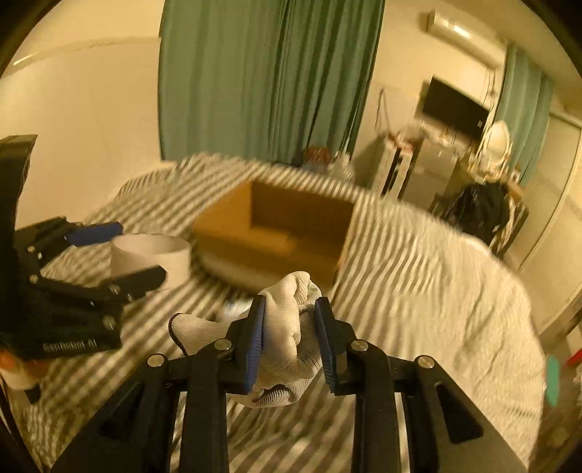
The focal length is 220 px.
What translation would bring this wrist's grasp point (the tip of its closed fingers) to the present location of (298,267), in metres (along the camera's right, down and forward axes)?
(0.009, -0.008, 0.150)

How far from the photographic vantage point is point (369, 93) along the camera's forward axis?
1.722m

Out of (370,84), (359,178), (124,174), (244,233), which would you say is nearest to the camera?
(244,233)

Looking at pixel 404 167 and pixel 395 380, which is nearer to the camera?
pixel 395 380

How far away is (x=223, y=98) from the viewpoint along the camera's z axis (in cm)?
116.0

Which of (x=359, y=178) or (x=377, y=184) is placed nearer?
(x=377, y=184)

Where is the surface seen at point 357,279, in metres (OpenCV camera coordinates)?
(0.114, 0.060, 0.370)

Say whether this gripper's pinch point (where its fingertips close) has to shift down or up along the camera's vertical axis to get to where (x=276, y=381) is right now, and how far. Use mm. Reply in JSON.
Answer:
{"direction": "down", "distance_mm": 33}

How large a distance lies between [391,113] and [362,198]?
1806 millimetres

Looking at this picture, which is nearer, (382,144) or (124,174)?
(124,174)

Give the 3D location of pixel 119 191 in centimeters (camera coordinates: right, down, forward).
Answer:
(-53.2, -16.5, 53.8)

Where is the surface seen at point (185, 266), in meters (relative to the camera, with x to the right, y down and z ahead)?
(-0.072, 0.015, 0.142)

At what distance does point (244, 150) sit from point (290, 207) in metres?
1.573

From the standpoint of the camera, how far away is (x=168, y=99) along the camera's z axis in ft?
2.392

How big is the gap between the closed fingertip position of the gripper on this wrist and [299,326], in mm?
21

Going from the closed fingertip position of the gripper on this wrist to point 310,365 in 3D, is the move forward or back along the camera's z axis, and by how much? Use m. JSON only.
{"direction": "back", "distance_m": 0.027}

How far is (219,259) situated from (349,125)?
2268 mm

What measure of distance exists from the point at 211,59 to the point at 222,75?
0.176m

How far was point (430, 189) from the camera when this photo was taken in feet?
5.667

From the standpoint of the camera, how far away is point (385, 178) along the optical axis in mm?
1798

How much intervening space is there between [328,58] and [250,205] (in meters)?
2.186

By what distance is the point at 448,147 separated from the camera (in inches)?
58.09

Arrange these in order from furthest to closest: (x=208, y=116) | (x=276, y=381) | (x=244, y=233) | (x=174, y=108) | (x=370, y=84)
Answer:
(x=370, y=84) → (x=208, y=116) → (x=174, y=108) → (x=244, y=233) → (x=276, y=381)

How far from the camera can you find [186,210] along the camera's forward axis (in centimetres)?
38.0

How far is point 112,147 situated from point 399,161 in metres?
1.936

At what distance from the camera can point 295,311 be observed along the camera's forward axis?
0.115 m

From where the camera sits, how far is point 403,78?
1502 mm
